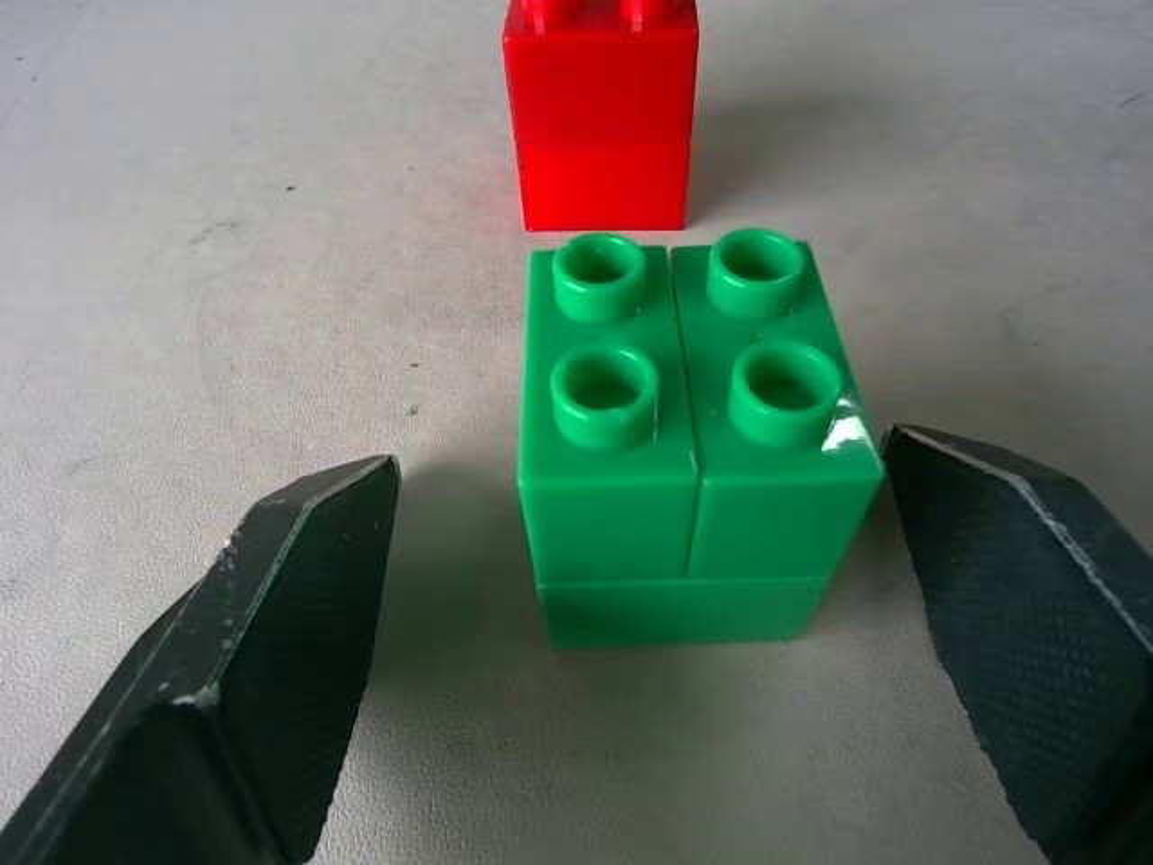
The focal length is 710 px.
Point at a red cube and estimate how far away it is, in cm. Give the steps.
Pixel: (602, 71)
Opposite edges: (512, 115), (692, 115)
Apparent span = 692 - 512 = 180 px
Physical span ≈ 2.9 cm
Distance from the camera = focal length · physical span / apparent span = 710 · 2.9 / 180 = 11.4 cm
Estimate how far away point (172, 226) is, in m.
0.141
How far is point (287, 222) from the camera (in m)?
0.139
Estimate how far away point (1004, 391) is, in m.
0.104
